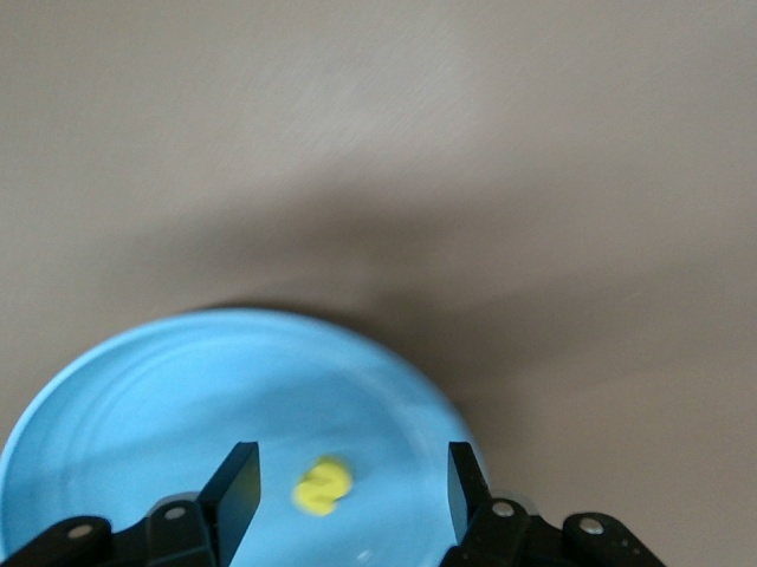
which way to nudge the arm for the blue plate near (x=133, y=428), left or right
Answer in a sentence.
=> In this image, the blue plate sits on the gripper's left.
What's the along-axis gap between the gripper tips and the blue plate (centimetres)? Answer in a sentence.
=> Projected onto the approach axis, the distance from the fingertips to the blue plate comes to 2.6 cm.
